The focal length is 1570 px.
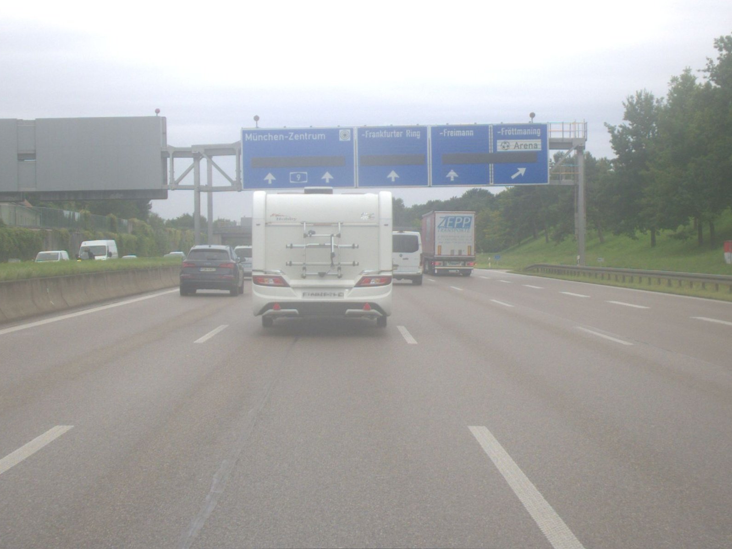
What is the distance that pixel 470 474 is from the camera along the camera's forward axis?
1074cm

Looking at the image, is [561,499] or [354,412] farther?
[354,412]

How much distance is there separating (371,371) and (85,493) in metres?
9.81

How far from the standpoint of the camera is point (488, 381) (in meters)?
18.3

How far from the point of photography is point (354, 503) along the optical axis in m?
9.43

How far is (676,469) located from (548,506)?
6.99ft

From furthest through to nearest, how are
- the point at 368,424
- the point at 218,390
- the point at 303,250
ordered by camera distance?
the point at 303,250
the point at 218,390
the point at 368,424

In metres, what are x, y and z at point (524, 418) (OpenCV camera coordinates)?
(1.46, 1.31, 14.40)

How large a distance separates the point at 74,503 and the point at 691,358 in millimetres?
14823

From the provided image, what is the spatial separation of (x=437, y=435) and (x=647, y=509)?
373 centimetres

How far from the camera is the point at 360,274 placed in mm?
26027

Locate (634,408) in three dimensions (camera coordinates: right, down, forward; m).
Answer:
(2.64, 1.31, 15.50)

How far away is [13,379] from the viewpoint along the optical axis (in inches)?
705

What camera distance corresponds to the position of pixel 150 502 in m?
9.63

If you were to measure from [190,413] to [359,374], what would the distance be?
4.89 metres

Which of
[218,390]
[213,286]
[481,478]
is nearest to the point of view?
[481,478]

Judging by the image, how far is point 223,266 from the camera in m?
48.3

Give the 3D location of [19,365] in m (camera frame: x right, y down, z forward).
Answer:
(-4.43, 1.15, 20.08)

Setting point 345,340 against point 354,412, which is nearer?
point 354,412

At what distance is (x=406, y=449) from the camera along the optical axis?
1219cm

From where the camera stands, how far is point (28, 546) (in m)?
7.99

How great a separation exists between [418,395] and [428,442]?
13.5ft
